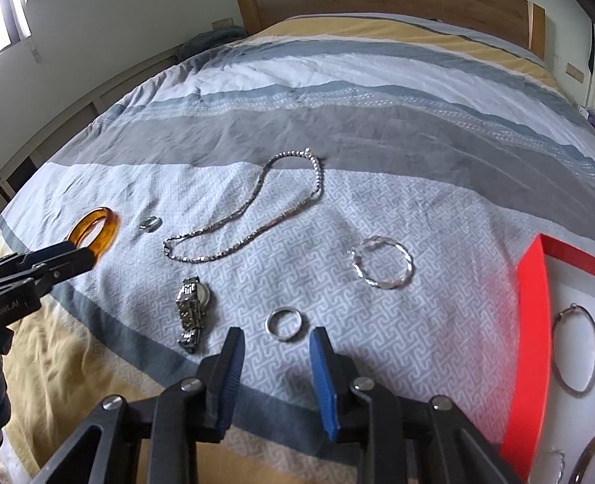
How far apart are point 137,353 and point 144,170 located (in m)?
0.239

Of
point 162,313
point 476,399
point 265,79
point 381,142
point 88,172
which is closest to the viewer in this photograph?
point 476,399

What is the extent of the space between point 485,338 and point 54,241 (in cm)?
42.6

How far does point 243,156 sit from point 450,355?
252 mm

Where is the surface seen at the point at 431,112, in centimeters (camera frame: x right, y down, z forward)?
(17.7, -17.3, 28.8)

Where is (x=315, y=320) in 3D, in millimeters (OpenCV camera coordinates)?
(10, 43, 140)

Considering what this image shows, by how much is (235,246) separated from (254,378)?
9.2cm

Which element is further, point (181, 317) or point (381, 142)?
point (381, 142)

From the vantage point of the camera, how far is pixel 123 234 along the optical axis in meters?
0.214

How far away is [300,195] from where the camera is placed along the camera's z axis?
0.680 ft

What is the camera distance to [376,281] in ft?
0.495

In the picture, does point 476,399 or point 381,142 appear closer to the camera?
point 476,399

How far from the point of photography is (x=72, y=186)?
0.999 ft

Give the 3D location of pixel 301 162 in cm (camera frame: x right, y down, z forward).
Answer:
(0.4, -7.4, 23.9)

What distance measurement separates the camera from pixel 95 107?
3.138 ft

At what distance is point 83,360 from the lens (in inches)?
5.40

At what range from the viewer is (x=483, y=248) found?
0.155 metres

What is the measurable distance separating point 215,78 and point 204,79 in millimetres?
42

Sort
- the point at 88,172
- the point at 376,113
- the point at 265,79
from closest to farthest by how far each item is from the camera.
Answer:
the point at 376,113 < the point at 88,172 < the point at 265,79

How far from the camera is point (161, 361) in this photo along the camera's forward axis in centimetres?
13.6

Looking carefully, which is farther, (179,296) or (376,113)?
(376,113)

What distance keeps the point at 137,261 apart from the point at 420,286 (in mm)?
209

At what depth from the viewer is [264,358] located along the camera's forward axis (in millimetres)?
131
